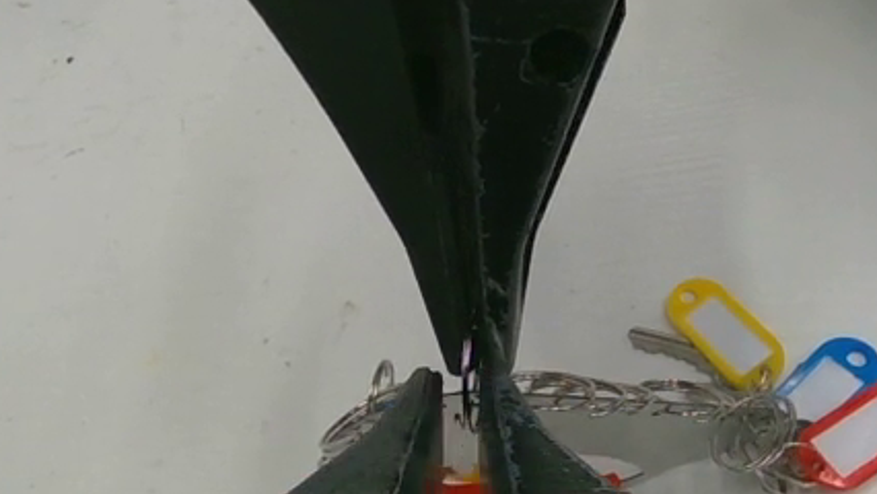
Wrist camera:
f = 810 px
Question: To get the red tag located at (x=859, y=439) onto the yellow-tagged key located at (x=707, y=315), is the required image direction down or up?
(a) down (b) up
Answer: b

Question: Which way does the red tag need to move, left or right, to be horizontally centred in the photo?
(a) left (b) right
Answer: a

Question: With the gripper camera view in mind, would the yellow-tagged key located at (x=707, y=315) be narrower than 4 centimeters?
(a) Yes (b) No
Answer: a

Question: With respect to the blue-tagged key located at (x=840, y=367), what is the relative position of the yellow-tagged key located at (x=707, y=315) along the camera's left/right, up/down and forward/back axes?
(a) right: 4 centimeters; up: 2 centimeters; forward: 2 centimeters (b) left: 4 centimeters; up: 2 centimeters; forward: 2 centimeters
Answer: b

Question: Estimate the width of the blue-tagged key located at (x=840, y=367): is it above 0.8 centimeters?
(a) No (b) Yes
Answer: b

